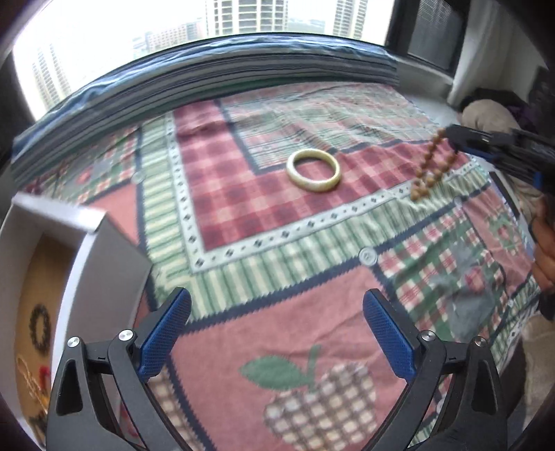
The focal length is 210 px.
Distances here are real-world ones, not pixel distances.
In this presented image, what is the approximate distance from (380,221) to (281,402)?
242mm

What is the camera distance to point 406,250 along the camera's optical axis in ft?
0.79

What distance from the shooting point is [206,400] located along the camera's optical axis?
5.92 inches

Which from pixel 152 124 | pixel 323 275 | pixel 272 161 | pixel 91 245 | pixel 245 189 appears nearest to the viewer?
pixel 91 245

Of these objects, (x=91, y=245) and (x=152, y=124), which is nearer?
(x=91, y=245)

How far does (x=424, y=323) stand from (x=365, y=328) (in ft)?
0.27

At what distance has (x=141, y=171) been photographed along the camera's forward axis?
0.29 metres

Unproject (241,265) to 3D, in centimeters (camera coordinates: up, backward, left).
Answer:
(-3.8, -22.6, 3.6)

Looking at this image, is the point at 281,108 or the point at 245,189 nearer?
the point at 245,189

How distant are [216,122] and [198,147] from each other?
6.2cm

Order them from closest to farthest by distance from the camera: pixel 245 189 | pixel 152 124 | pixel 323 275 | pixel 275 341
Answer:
pixel 275 341, pixel 323 275, pixel 245 189, pixel 152 124

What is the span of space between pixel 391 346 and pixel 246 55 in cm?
53.3

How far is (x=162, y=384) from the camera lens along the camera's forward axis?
15.2 centimetres

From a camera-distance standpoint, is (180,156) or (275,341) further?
(180,156)

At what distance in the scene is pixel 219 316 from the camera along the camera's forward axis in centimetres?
19.7

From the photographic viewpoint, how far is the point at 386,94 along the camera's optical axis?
466 millimetres

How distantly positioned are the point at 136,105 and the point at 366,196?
0.49 meters

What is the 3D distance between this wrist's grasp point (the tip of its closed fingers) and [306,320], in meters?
0.09

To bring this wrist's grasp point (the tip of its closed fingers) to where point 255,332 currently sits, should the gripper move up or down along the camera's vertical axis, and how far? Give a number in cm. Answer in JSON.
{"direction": "down", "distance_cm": 6.5}

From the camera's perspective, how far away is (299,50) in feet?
1.24

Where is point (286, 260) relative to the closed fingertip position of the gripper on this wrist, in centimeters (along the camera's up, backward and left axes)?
(0.2, -10.0, -1.2)

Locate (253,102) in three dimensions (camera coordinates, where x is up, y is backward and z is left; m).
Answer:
(0.264, -0.386, 0.047)

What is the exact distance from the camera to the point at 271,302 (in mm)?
207

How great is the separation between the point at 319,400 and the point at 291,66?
0.61m

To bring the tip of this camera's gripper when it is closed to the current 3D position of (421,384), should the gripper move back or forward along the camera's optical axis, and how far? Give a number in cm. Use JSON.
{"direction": "back", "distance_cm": 9.0}

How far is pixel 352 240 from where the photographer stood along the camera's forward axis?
9.65 inches

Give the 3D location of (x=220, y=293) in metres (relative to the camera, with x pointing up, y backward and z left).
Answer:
(-0.065, -0.209, 0.057)
